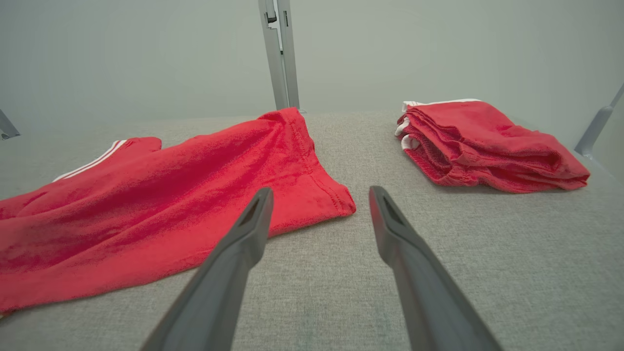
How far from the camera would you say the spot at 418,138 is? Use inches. Depth: 10.4 inches.
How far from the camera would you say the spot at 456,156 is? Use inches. Depth: 8.3 inches.
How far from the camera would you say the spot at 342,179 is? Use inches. Depth: 9.9 inches.
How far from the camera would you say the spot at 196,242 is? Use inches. Depth: 7.6 inches.
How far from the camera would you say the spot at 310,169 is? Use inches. Depth: 10.2 inches.
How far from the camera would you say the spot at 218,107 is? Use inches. Depth: 29.4 inches.
